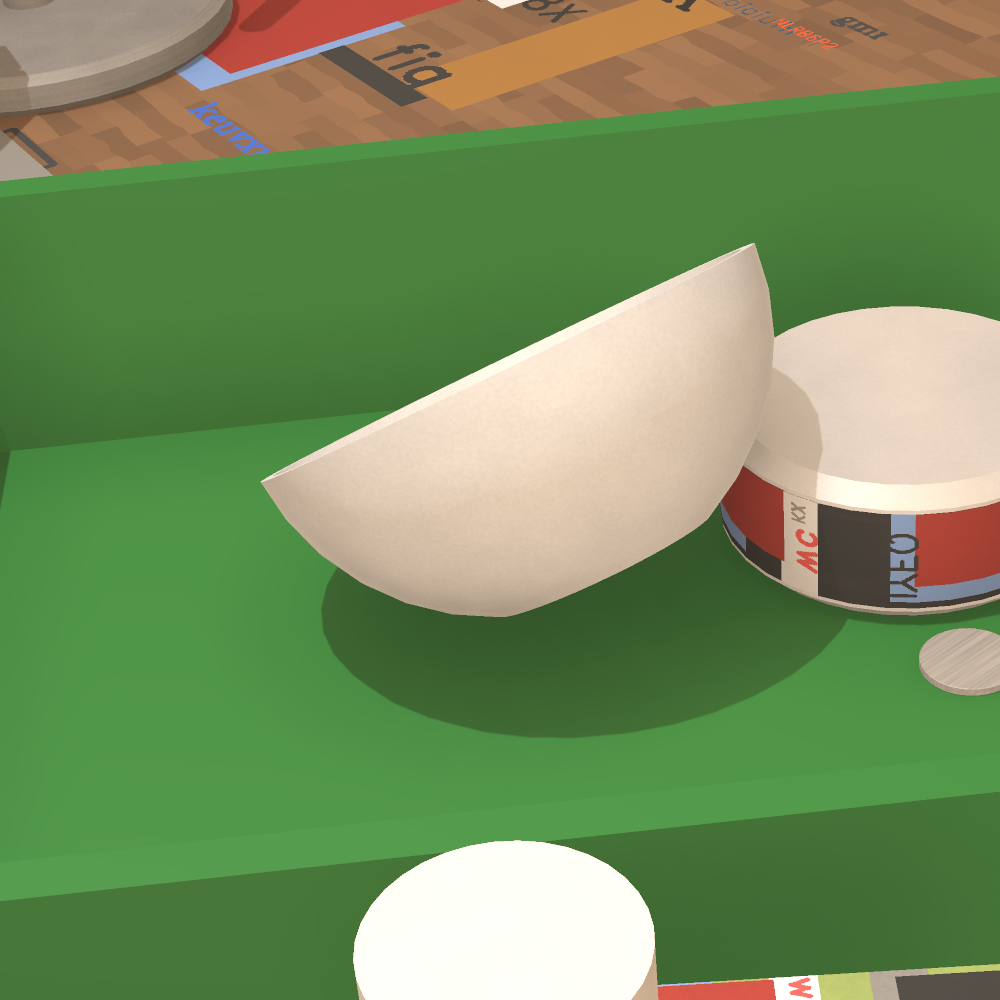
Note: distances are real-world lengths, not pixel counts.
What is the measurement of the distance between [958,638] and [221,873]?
8.17 inches

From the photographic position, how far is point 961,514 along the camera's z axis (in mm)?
519

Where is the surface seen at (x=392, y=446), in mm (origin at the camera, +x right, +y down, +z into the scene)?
(-21, -10, 475)

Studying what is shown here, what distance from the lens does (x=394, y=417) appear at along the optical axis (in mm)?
574

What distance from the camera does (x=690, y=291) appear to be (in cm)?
48.1

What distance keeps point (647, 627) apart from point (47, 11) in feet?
1.345

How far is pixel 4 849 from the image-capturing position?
498mm

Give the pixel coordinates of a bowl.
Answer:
(551, 453)

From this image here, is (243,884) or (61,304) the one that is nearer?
(243,884)

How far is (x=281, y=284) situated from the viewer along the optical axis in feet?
1.987

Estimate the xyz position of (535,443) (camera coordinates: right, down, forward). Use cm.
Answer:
(0.7, -1.1, 47.1)

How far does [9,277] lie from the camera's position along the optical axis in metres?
0.599

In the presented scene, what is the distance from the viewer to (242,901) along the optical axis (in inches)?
15.06

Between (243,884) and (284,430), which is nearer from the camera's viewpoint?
(243,884)

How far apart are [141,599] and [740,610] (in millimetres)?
140

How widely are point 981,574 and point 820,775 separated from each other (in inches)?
6.05

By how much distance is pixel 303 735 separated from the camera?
52.1 centimetres
